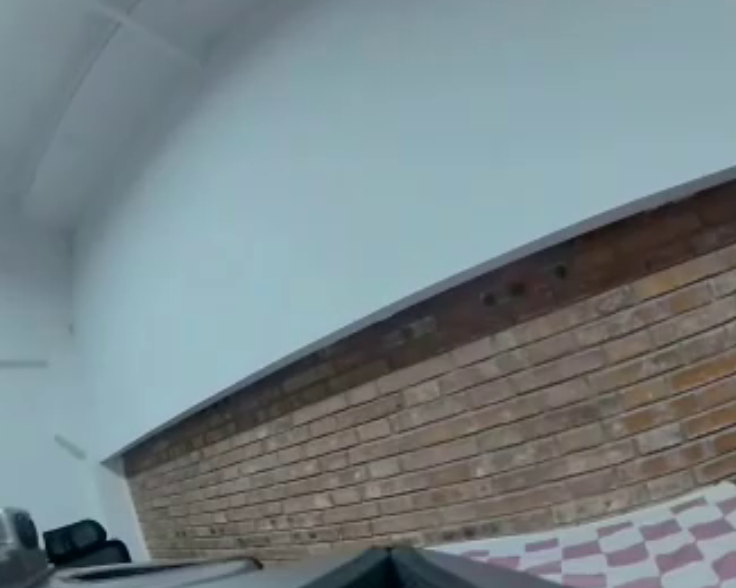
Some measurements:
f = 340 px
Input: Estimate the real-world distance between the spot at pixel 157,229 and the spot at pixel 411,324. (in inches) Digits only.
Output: 52.2
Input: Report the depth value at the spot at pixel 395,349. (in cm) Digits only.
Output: 96.6
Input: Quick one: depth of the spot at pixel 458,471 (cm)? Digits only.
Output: 79.7
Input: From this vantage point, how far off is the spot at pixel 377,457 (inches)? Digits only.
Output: 36.4
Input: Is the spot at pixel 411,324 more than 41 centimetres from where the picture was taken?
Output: yes
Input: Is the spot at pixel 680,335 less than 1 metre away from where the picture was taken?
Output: yes
